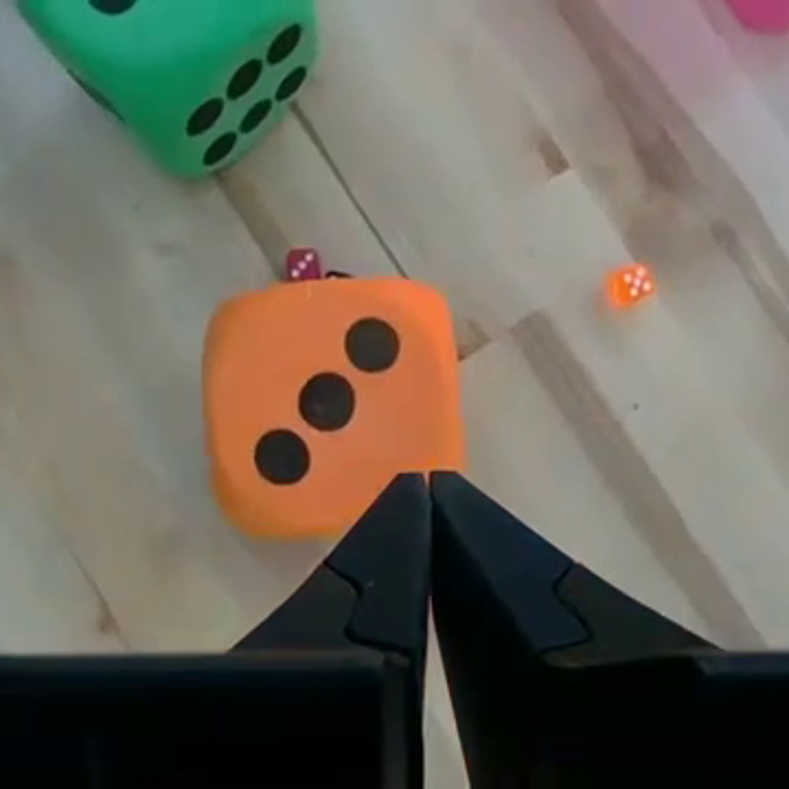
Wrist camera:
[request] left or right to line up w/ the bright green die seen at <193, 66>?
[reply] left
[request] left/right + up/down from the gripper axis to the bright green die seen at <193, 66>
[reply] left by 6.8 cm, then up by 7.3 cm
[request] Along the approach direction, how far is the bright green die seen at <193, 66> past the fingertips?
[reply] 15.3 cm
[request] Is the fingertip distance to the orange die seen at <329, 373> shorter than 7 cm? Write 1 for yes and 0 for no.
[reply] 0
